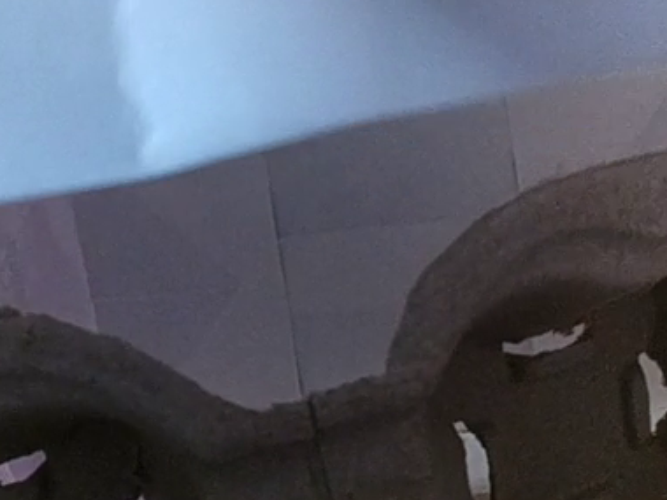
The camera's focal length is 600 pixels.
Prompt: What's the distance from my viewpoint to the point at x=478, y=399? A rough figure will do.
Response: About 127 millimetres from the camera.

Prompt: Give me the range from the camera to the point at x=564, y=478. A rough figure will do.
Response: The camera is 132 millimetres from the point at x=564, y=478.

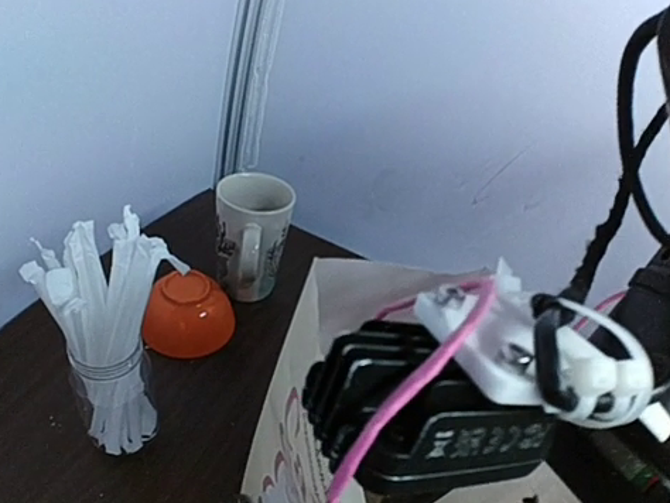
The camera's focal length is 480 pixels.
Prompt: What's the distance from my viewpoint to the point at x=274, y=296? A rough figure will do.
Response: About 610 millimetres from the camera.

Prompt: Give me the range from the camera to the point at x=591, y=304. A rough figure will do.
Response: The camera is 647 millimetres from the point at x=591, y=304.

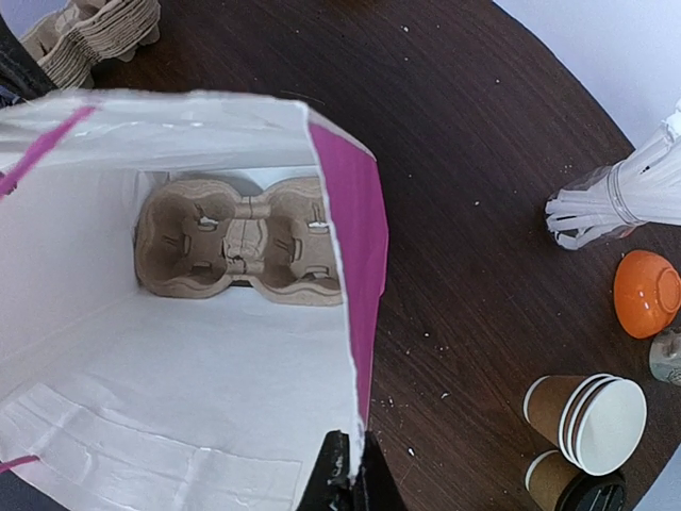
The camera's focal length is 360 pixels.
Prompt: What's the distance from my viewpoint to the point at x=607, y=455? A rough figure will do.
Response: About 222 millimetres from the camera.

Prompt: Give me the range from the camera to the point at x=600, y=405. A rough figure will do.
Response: The camera is 229 millimetres from the point at x=600, y=405.

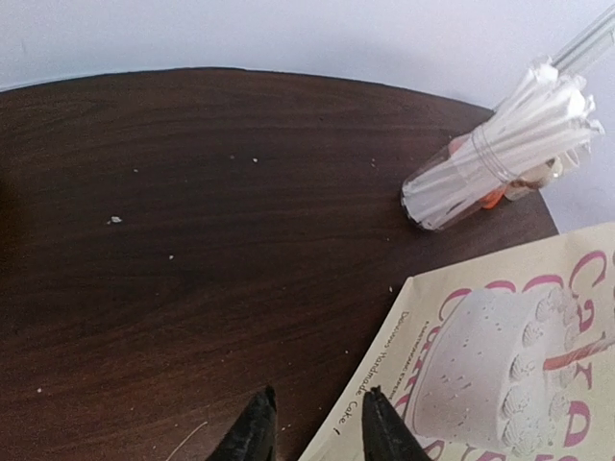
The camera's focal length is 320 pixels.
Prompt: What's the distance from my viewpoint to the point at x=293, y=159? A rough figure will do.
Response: About 316 millimetres from the camera.

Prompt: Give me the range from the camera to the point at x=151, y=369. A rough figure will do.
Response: The camera is 192 millimetres from the point at x=151, y=369.

